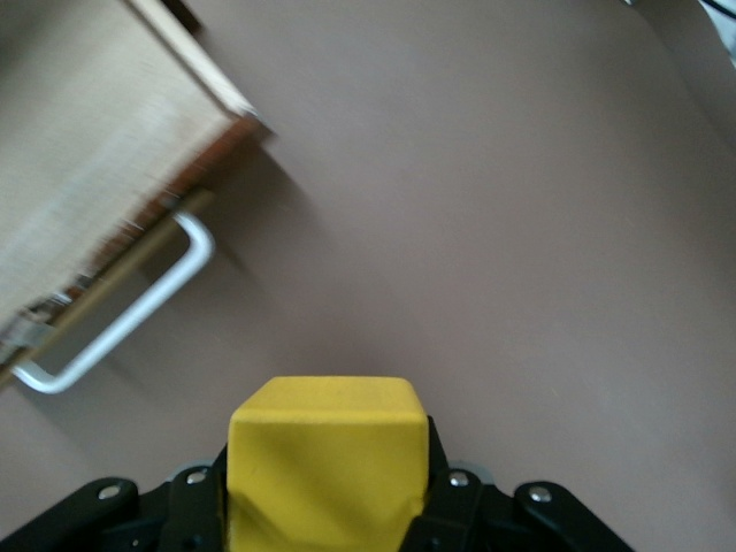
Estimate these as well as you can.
(1) Please compute the straight-line distance between the spot at pixel (221,475) and the drawer at (92,148).
Solution: 288 mm.
(2) How far off is the spot at pixel (213,145) from the yellow block at (327,455)?
Solution: 202 mm.
(3) need distance the spot at pixel (695,78) to the spot at pixel (208,329)
Solution: 536 mm.
(4) How far apart are the spot at pixel (408,491) and the spot at pixel (498,98) in real space, point to point?
Solution: 405 mm.
(5) Which is nearer to us in this shot, the drawer at (92,148) or the spot at pixel (208,329)?
Solution: The drawer at (92,148).
(6) Does the spot at pixel (695,78) or the spot at pixel (408,491) sit farther from the camera?
Solution: The spot at pixel (695,78).
(7) Seen from the camera, which is farther off, the spot at pixel (498,98) or the yellow block at (327,455)?
Solution: The spot at pixel (498,98).
